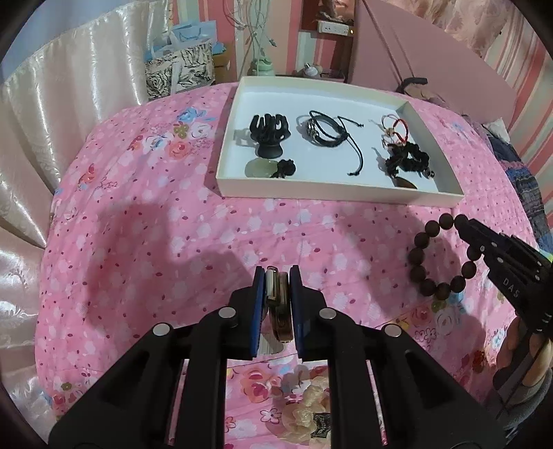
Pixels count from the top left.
Of the white tray @ x=332, y=188 and the spot at pixel x=444, y=182, which sits deeper in the scene?
[A] the spot at pixel x=444, y=182
[B] the white tray @ x=332, y=188

A

Measure the straight-line distance from the watch @ x=278, y=301 to the spot at pixel x=289, y=214.
[A] 49 cm
[B] 25 cm
[C] 13 cm

C

If I'm looking through this camera, how far away is the watch @ x=278, y=301?
[A] 5 cm
[B] 10 cm

B

How far away from the viewer does the pink bed @ x=145, y=242 sit?
[A] 9 cm
[B] 19 cm

B

How far do you reckon the spot at pixel x=203, y=250 is from the pink bed @ x=145, y=242?
[A] 6 cm
[B] 11 cm
[C] 20 cm

A

Could you check which is nearer to the camera, the spot at pixel x=208, y=285 or the spot at pixel x=289, y=214?
[A] the spot at pixel x=208, y=285
[B] the spot at pixel x=289, y=214

A

How far is the spot at pixel x=392, y=218 from me, looking through this camera?
[A] 40 cm
[B] 127 cm
[C] 72 cm
[D] 23 cm

D

Estimate the camera's range to the spot at pixel x=381, y=246.
[A] 35 cm
[B] 58 cm
[C] 96 cm
[D] 21 cm

D

